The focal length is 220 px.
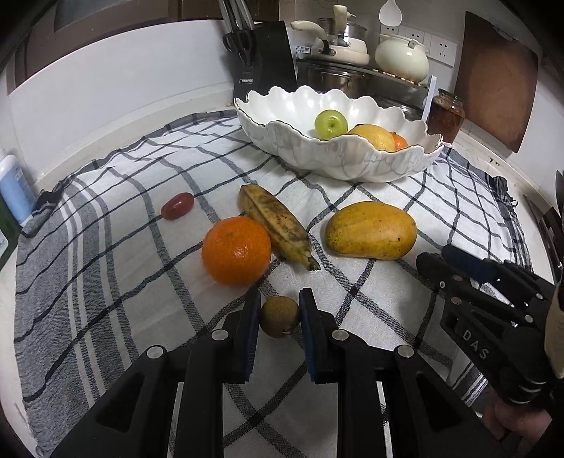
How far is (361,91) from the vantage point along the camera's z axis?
0.488m

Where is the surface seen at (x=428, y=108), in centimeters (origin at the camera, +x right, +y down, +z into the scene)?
(36.4, -32.1, 36.4)

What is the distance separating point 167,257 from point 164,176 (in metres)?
0.133

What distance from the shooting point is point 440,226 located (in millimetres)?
191

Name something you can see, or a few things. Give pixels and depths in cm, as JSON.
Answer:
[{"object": "speckled banana", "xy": [276, 225], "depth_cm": 14.9}, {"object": "small brown kiwi", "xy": [280, 316], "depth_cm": 10.4}, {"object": "red tomato", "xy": [177, 205], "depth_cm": 18.0}, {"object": "green apple", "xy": [331, 123], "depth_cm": 26.2}, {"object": "yellow mango", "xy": [371, 230], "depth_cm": 14.3}, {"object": "scalloped white bowl", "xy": [352, 158], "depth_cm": 17.1}]

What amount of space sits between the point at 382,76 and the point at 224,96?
1.339ft

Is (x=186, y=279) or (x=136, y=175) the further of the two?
(x=136, y=175)

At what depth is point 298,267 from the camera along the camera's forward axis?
0.153 m

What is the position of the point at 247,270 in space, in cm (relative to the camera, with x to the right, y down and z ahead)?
(-1.9, 1.8, 12.7)

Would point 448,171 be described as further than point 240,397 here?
Yes

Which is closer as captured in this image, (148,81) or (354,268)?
(354,268)

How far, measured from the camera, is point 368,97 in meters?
0.320

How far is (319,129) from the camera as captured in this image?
271 millimetres

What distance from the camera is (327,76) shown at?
45.7 cm

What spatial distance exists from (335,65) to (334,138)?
19.26 inches

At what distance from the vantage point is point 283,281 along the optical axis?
0.146 m

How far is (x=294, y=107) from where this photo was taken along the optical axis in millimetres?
329

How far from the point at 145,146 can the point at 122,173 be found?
8.7 cm
